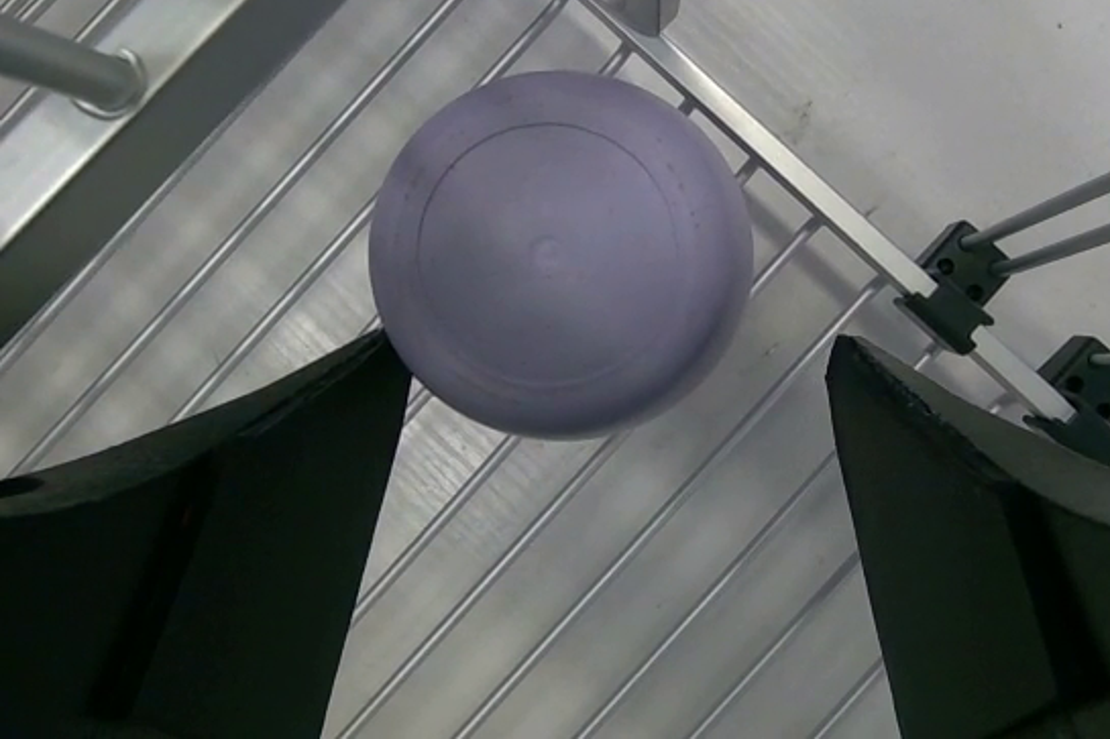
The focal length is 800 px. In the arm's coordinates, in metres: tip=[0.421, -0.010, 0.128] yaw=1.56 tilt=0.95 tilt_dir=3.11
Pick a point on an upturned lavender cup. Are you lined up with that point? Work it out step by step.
Upturned lavender cup: at (561, 251)
Where the gripper would land if it went straight down: (617, 350)
Error right in the picture ≈ -0.008 m
Error up in the picture ≈ 0.016 m
Picture right, in the arm's axes = (cos(yaw), sin(yaw)) = (cos(1.56), sin(1.56)) = (0.011, 1.000)
Picture up, in the arm's axes = (-sin(yaw), cos(yaw)) = (-1.000, 0.011)
Move = error right × picture right + error up × picture up = -0.008 × (0.011, 1.000) + 0.016 × (-1.000, 0.011) = (-0.016, -0.008) m
Target = tip + move = (0.421, -0.010) + (-0.016, -0.008) = (0.405, -0.018) m
Length of the move = √((-0.016)² + (-0.008)²) = 0.018 m
Lined up (within 0.02 m)? 0.018 < 0.02, so yes
